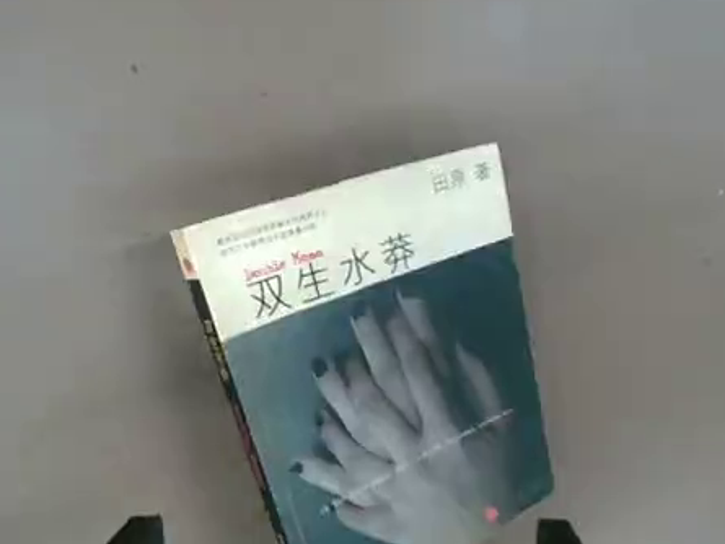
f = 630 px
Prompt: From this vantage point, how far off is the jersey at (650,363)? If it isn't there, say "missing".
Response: missing

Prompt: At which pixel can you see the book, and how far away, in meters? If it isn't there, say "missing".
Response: (370,381), 0.31 meters

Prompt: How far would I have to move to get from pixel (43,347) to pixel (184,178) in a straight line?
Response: About 0.10 meters apart.

